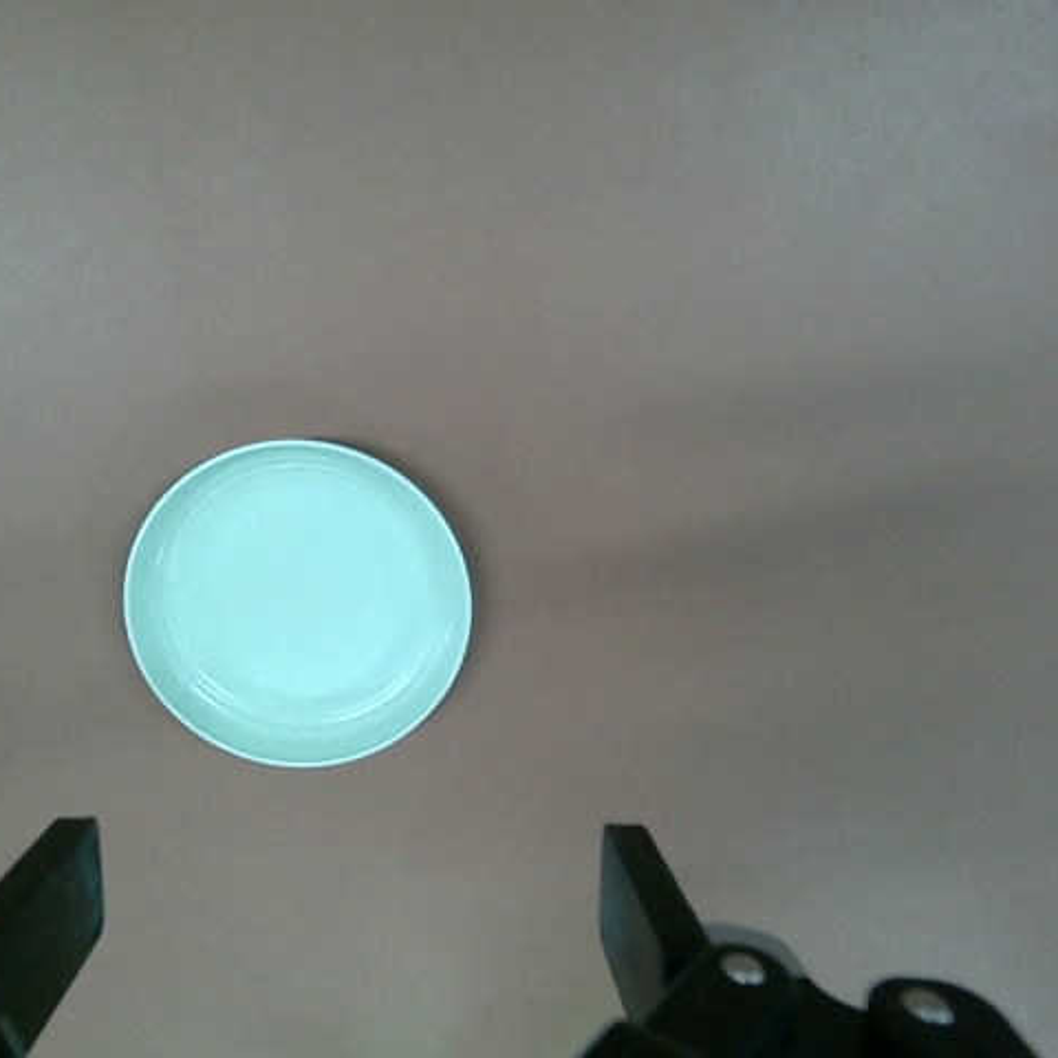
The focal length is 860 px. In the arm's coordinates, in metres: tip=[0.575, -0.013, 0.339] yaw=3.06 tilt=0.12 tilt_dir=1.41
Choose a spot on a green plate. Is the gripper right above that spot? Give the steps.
Green plate: at (296, 602)
Going straight down, the gripper lands at: (395, 500)
Gap right in the picture ≈ -0.060 m
Gap up in the picture ≈ -0.064 m
Picture right, in the arm's axes = (cos(yaw), sin(yaw)) = (cos(3.06), sin(3.06)) = (-0.997, 0.082)
Picture up, in the arm's axes = (-sin(yaw), cos(yaw)) = (-0.082, -0.997)
Move = gap right · picture right + gap up · picture up = -0.060 · (-0.997, 0.082) + (-0.064) · (-0.082, -0.997) = (0.065, 0.059) m
New position = tip + move = (0.575, -0.013) + (0.065, 0.059) = (0.640, 0.046) m
Distance to move = √(0.065² + 0.059²) = 0.088 m
Lined up (within 0.02 m)? 0.088 ≥ 0.02, so no
